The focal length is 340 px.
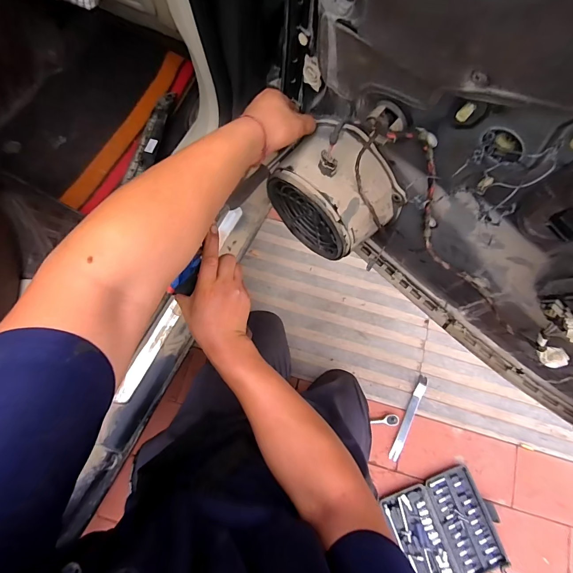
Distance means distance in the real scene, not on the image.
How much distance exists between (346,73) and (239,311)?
0.307 metres

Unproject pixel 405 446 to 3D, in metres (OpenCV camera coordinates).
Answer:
(0.315, 0.424, 0.910)

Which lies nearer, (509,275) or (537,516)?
(509,275)

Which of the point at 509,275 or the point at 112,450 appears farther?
the point at 112,450

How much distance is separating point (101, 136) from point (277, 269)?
57.9 cm

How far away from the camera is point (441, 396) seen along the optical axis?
37.73 inches

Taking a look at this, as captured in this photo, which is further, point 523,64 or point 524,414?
point 524,414

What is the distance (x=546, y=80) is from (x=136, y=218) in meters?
0.309

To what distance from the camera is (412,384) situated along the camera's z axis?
95.1 cm

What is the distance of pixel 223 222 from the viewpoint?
2.294 ft

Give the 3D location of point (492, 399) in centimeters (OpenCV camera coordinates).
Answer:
(57.4, 31.5, 95.5)

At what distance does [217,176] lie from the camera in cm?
33.5

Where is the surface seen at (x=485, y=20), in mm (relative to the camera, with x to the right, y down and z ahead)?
(127, -170, 218)

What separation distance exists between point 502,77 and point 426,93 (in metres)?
0.066

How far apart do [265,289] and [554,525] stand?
3.222ft

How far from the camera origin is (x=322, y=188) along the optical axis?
0.440m

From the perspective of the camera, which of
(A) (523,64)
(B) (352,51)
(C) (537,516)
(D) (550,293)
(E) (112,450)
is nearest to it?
(A) (523,64)

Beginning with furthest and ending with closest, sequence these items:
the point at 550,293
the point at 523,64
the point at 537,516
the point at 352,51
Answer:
the point at 537,516 > the point at 550,293 > the point at 352,51 > the point at 523,64

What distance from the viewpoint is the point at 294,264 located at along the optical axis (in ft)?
3.415

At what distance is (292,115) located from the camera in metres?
0.426

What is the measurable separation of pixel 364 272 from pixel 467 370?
15.53 inches

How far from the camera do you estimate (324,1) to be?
298 mm

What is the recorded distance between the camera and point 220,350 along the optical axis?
0.447m
